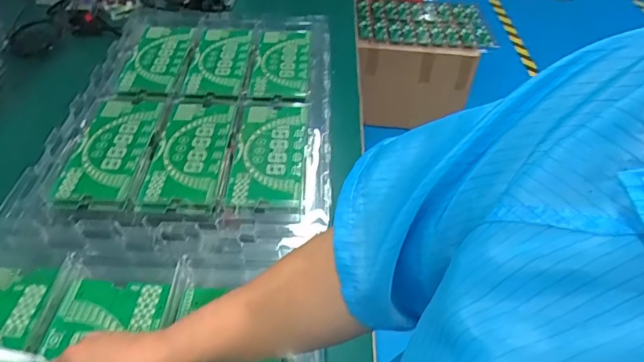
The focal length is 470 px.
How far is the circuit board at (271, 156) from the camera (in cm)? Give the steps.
Endpoints: (267, 106), (267, 207)
Physical span ≈ 16.8 cm
Apparent span = 207 - 106 = 101 px
Distance = focal length * physical span / apparent span = 470 * 16.8 / 101 = 78.2 cm
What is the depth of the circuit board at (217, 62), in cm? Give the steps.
Endpoints: (183, 92), (252, 30)
Physical span ≈ 19.2 cm
Apparent span = sqrt((252 - 183)^2 + (92 - 30)^2) = 93 px
Distance = focal length * physical span / apparent span = 470 * 19.2 / 93 = 97.0 cm
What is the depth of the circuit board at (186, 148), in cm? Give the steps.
Endpoints: (199, 103), (177, 202)
Physical span ≈ 16.8 cm
Apparent span = sqrt((199 - 177)^2 + (202 - 103)^2) = 101 px
Distance = focal length * physical span / apparent span = 470 * 16.8 / 101 = 78.2 cm
